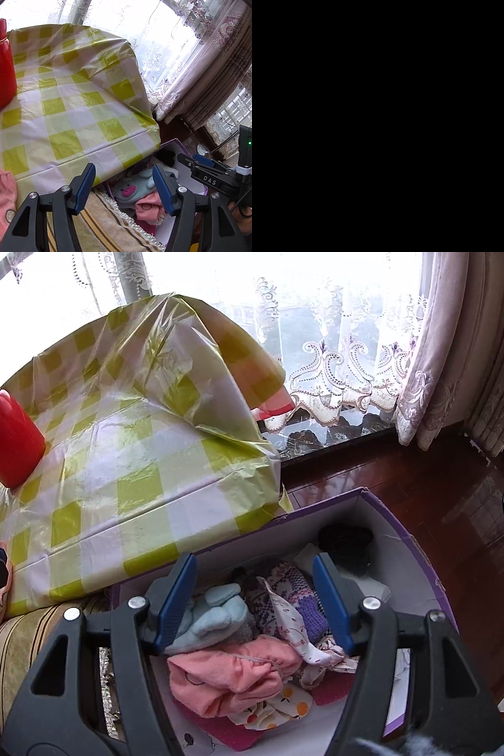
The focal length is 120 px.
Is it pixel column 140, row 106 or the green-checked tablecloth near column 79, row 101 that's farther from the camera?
pixel column 140, row 106
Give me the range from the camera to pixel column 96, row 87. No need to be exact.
approx. 0.35m
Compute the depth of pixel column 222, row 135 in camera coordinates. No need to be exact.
approx. 1.45m
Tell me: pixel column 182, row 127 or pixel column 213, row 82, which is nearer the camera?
pixel column 213, row 82
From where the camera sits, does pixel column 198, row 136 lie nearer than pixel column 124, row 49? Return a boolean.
false
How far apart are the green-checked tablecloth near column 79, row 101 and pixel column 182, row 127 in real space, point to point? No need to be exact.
approx. 1.57m
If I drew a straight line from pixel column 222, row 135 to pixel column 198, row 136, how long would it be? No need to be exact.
approx. 0.45m
